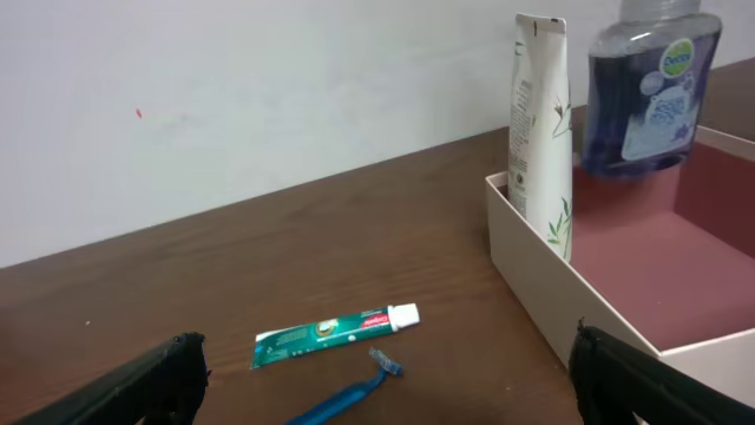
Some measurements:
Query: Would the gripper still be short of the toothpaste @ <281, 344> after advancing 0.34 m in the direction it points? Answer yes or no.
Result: no
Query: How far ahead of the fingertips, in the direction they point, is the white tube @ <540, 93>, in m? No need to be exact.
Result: 0.17 m
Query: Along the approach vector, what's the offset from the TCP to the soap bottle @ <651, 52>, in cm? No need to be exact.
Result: 18 cm
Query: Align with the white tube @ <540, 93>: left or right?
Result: right
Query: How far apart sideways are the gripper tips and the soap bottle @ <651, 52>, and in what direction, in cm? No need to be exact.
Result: right by 16 cm
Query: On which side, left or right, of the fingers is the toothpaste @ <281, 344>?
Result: left
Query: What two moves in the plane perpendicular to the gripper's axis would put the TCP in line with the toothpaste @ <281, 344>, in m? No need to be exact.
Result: left by 0.08 m, then down by 0.17 m
